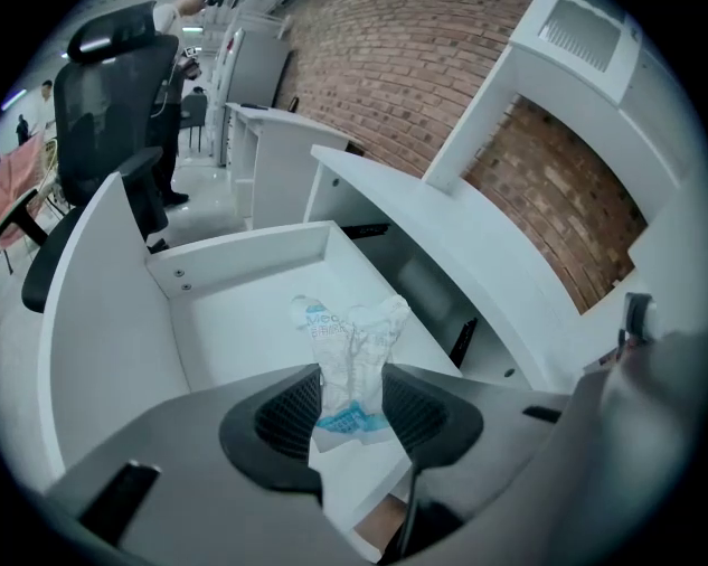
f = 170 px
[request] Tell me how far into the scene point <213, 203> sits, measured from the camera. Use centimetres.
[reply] Around 104.6 centimetres.
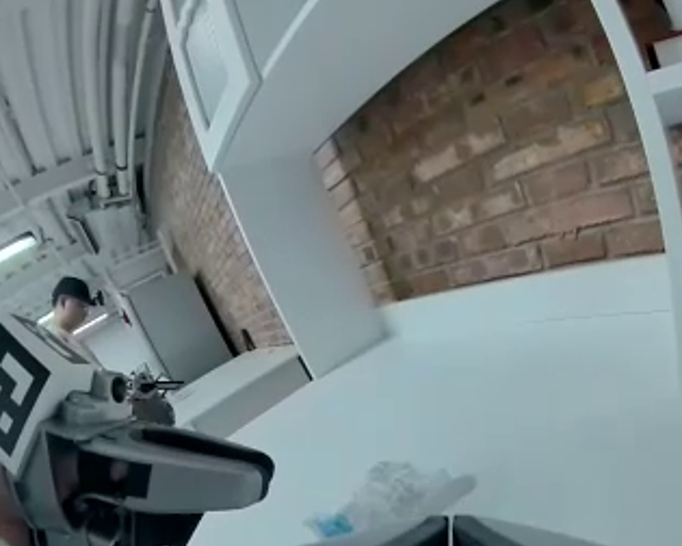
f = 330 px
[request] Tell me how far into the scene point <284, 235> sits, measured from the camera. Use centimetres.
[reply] Around 78.1 centimetres.
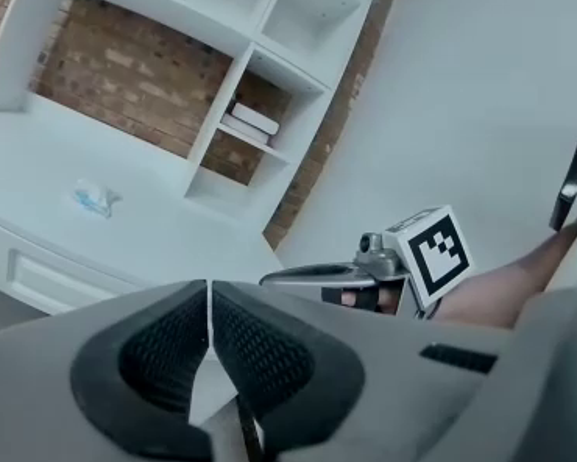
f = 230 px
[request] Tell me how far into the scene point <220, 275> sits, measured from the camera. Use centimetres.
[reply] Around 45.3 centimetres.
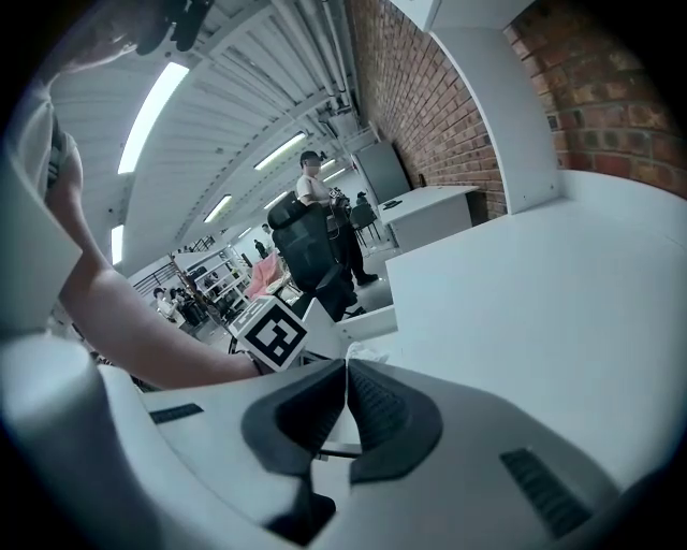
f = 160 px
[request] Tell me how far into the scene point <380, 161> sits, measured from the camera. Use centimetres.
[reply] Around 192.5 centimetres.
